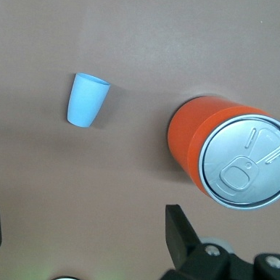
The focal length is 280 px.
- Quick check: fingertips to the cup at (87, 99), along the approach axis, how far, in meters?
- 0.43 m
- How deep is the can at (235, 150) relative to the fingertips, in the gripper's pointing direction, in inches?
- 11 in
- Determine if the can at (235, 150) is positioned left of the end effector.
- nope
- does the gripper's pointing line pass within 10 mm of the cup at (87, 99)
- nope
